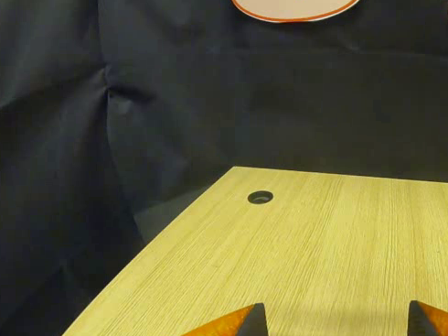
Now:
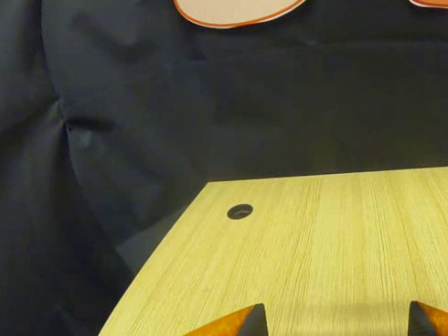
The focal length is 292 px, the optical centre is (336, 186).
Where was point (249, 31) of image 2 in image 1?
[295, 28]
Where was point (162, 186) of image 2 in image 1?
[188, 164]
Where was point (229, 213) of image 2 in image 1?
[250, 198]
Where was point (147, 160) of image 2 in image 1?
[179, 138]
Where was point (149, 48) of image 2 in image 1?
[198, 31]
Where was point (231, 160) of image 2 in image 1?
[258, 148]
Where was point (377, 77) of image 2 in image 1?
[411, 87]
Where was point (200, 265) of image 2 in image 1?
[213, 241]
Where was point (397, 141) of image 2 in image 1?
[421, 151]
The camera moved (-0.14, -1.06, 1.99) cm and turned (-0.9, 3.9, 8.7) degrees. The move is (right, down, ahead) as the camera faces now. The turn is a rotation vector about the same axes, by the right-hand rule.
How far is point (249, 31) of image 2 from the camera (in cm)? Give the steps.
In image 1: (295, 28)
Lens distortion: too large to triangulate
Estimated depth ~ 38.8 cm
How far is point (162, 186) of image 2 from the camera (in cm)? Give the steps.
In image 1: (188, 164)
Lens distortion: too large to triangulate
Estimated depth ~ 52.8 cm
